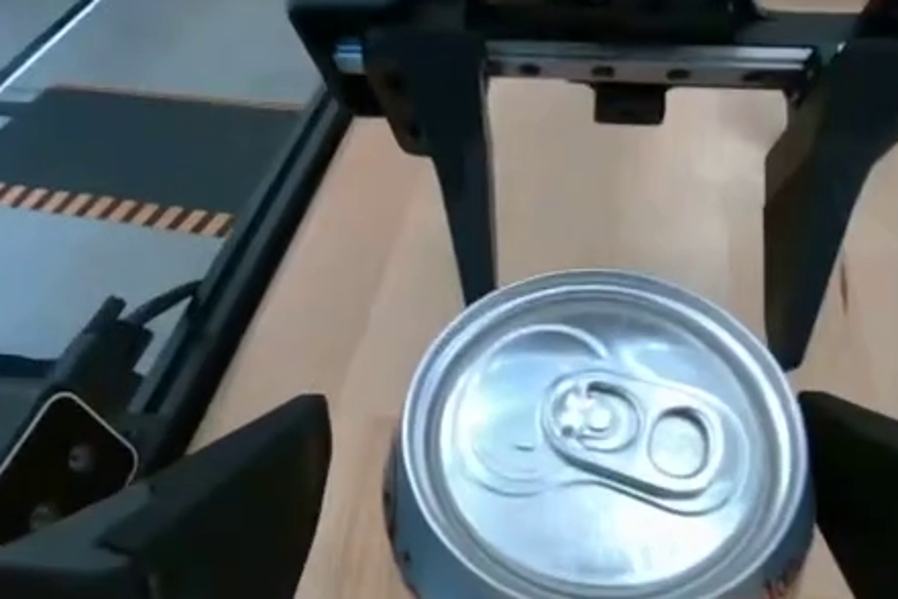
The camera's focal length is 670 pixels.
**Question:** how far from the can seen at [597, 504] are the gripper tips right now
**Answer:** 1.0 inches

